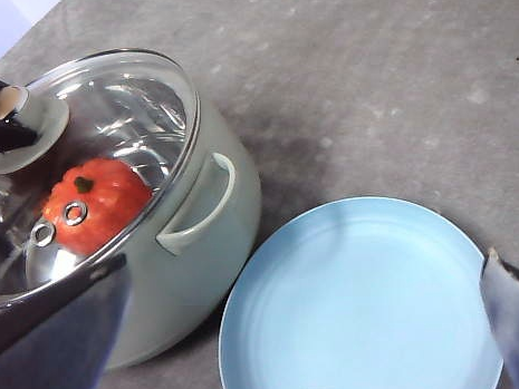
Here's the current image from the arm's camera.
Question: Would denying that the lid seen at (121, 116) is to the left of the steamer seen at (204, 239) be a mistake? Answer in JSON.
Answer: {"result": "yes"}

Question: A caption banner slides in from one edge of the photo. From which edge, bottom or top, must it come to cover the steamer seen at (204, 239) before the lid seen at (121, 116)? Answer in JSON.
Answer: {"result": "bottom"}

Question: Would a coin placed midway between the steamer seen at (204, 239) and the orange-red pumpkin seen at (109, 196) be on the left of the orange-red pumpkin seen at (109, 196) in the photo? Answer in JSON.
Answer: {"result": "no"}

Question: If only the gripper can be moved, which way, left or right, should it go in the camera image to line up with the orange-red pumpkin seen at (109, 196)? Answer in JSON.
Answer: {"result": "left"}

